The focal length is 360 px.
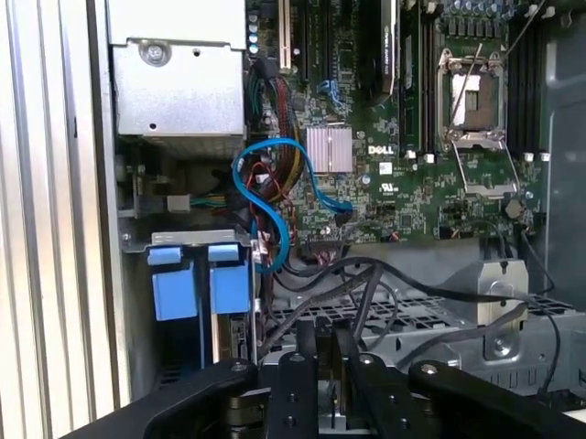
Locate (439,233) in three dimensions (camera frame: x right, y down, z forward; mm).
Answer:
(155, 10, 379)

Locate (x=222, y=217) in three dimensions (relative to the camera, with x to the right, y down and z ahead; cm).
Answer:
(-5.7, -0.6, 29.8)

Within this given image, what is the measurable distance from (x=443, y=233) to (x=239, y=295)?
0.26 m

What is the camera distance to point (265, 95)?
305 mm

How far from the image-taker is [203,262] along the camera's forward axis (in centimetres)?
21.2

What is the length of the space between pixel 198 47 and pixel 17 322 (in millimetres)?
300

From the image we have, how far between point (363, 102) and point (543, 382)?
0.993 ft

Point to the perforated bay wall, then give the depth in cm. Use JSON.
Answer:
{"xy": [430, 315], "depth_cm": 32.7}

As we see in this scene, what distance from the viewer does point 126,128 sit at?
177 mm

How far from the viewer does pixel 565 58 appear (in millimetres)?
374

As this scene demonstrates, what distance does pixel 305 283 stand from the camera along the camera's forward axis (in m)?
0.36

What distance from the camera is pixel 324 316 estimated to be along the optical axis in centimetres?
32.5

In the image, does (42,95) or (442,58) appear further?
(442,58)

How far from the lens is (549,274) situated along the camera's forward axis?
0.40 meters

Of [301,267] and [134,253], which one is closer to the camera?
[134,253]

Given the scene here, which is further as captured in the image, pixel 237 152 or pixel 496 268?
pixel 496 268

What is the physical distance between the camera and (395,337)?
0.29 meters

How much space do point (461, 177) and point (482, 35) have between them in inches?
5.74

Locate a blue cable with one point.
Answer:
[271,214]
